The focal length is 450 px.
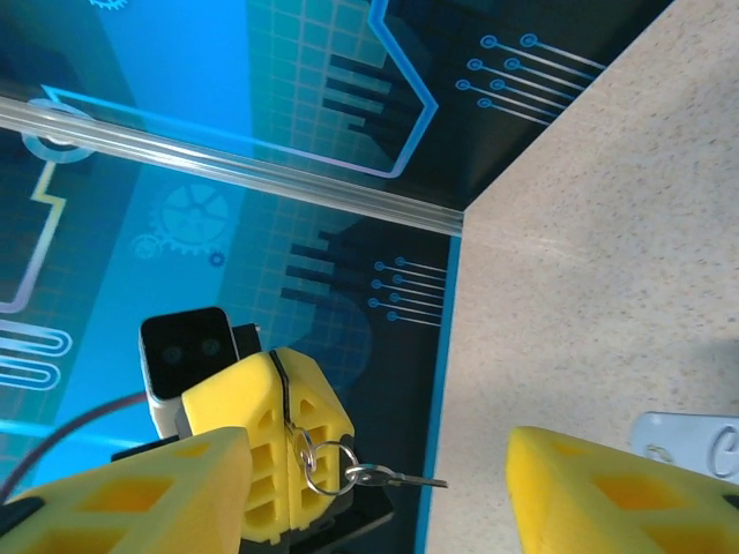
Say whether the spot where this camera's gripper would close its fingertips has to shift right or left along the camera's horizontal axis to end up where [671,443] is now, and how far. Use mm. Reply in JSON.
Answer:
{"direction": "right", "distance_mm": 149}

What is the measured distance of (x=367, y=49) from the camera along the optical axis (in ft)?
1.815

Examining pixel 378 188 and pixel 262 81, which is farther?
pixel 378 188

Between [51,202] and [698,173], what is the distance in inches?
35.69

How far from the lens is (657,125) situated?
0.390 meters

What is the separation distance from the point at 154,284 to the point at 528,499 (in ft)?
2.629

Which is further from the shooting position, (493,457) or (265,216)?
(265,216)

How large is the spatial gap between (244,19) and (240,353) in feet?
1.564

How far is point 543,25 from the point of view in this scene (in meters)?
0.478

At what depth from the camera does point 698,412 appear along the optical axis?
0.295 m

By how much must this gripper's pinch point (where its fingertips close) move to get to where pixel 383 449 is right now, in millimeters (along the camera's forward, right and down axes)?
(696, 21, 259)

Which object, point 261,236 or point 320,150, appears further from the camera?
point 261,236

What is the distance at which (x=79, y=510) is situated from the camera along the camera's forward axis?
6.2 centimetres

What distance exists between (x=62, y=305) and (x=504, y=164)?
0.750m

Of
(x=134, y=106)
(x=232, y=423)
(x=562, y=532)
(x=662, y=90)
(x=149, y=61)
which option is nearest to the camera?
(x=562, y=532)

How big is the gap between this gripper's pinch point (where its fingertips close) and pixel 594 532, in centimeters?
4.4

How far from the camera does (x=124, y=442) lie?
70.6 cm

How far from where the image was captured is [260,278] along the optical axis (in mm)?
818

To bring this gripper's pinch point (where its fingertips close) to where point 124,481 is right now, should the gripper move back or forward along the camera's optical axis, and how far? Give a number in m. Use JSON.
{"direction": "back", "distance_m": 0.021}

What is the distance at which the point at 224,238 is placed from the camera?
82.2cm

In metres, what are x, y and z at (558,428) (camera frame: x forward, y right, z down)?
(0.435, 0.181, 0.143)

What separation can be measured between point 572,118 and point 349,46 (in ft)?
0.931

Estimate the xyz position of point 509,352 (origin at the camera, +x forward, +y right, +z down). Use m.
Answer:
(0.563, 0.173, 0.088)

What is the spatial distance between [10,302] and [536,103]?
2.776ft

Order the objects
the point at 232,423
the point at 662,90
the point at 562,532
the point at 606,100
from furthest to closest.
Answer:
the point at 606,100, the point at 662,90, the point at 232,423, the point at 562,532

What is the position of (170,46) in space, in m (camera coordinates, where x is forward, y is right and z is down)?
(0.604, -0.271, -0.317)

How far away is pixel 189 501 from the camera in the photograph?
67mm
